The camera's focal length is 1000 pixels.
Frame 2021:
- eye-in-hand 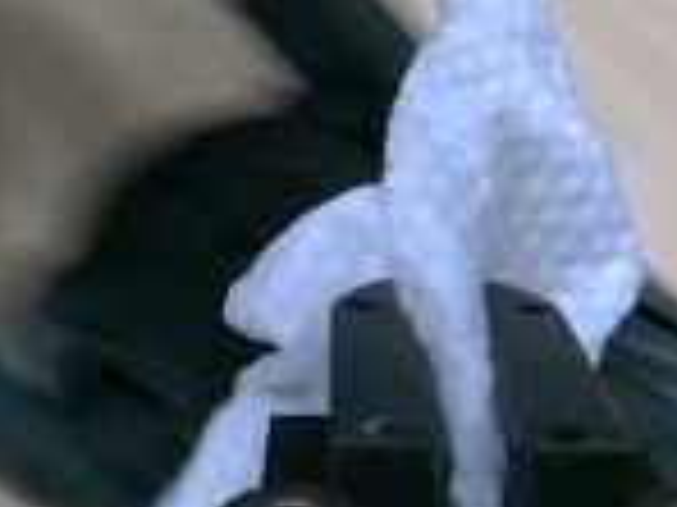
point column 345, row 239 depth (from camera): 10 cm
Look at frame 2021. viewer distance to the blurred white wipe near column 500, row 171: 10 cm
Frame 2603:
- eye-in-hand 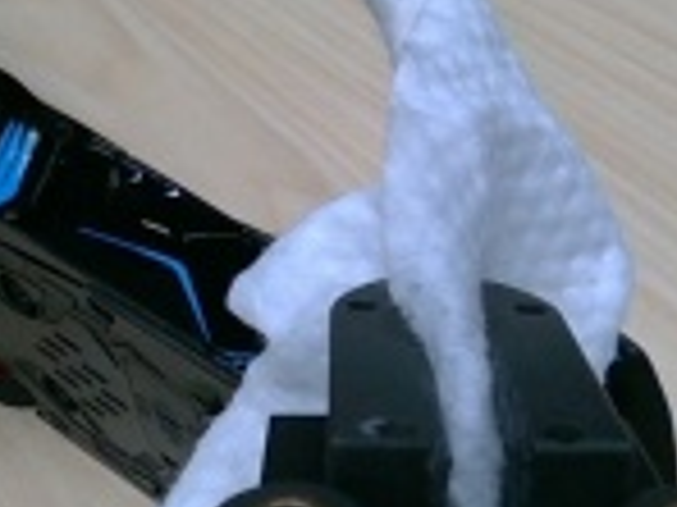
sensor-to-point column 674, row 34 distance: 29 cm
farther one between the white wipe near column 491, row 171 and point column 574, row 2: Point column 574, row 2
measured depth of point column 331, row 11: 30 cm
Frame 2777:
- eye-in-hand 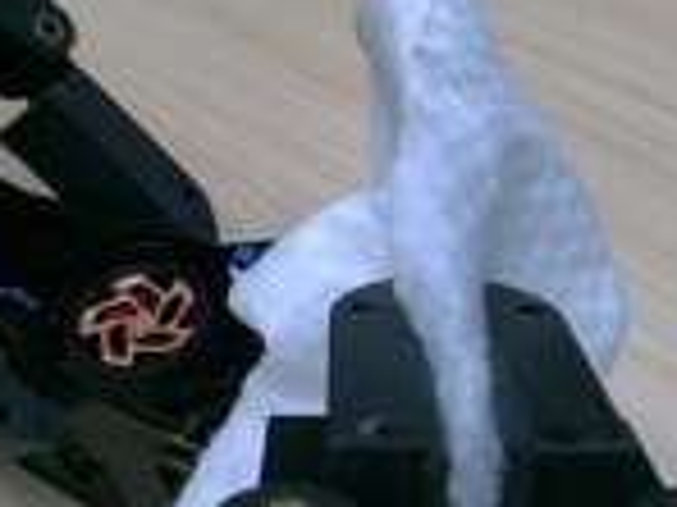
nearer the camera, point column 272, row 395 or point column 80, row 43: Point column 272, row 395
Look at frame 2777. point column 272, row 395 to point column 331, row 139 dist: 18 cm
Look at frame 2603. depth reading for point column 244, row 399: 11 cm
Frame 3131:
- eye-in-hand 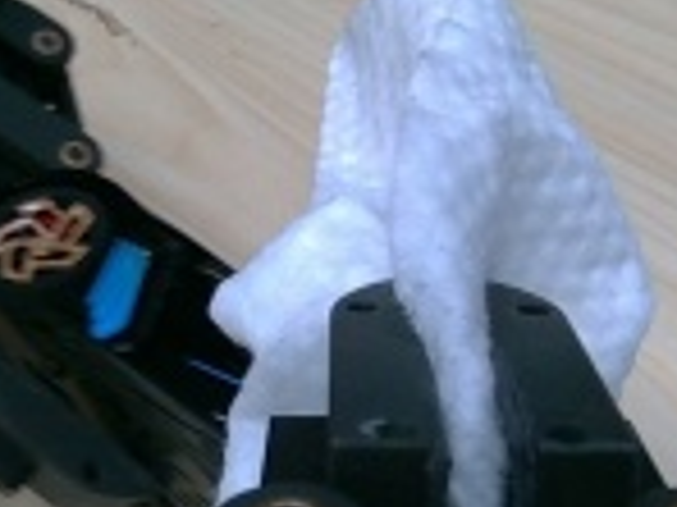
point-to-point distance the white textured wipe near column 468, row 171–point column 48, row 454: 9 cm
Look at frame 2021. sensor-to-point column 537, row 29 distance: 11 cm
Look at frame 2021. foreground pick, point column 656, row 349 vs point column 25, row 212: Point column 656, row 349
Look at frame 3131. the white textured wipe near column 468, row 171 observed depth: 10 cm
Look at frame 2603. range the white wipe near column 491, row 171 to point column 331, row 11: 19 cm
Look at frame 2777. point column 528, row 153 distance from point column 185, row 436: 6 cm
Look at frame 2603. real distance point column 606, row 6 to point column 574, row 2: 1 cm
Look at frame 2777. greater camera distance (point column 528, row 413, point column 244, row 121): Point column 244, row 121
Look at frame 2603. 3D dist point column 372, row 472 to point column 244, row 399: 4 cm
